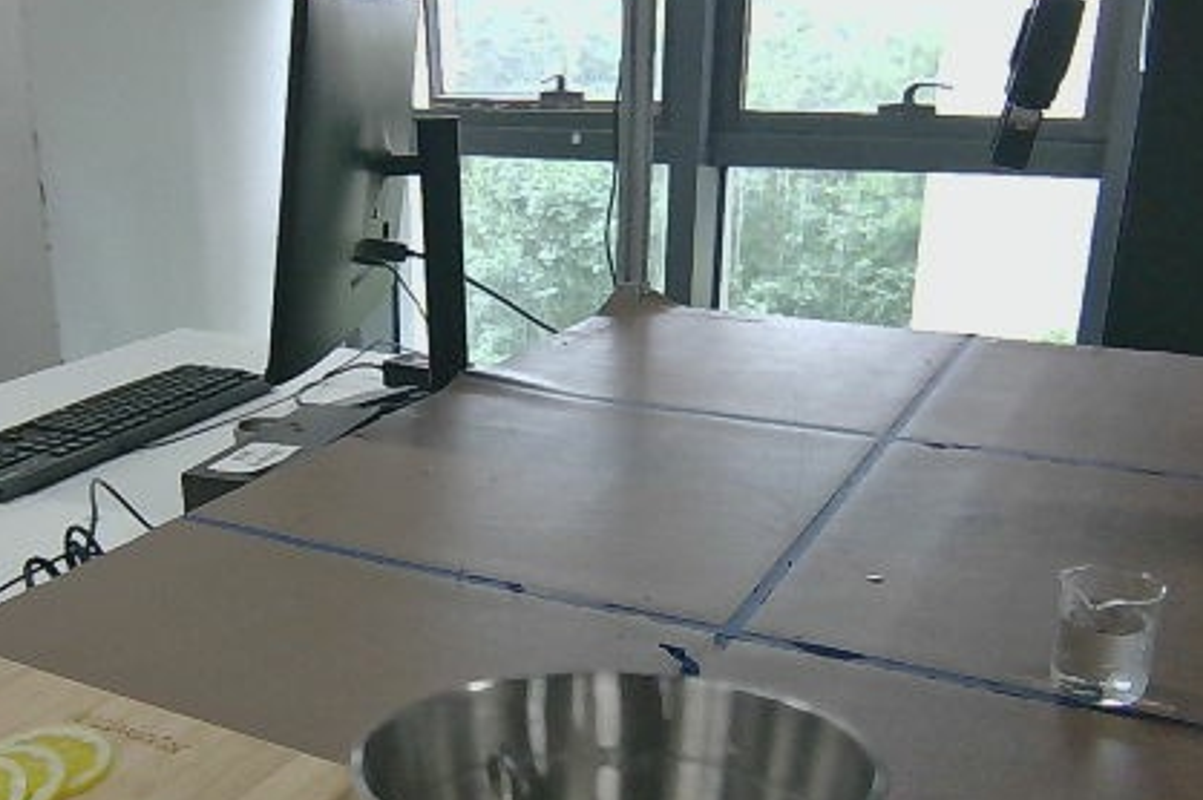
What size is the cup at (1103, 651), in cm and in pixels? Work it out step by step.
Actual span ≈ 6.8 cm
Endpoints: (1097, 700), (1115, 569)
Span in pixels = sqrt((1115 - 1097)^2 + (700 - 569)^2) = 132 px
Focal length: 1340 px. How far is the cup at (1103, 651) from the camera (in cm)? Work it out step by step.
Distance = focal length * actual span / span in pixels = 1340 * 6.8 / 132 = 69.0 cm
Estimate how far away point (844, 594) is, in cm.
80.5
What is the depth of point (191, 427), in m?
1.480
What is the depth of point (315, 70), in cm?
105.6
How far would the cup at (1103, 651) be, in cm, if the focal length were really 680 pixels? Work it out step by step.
Distance = focal length * actual span / span in pixels = 680 * 6.8 / 132 = 35.0 cm
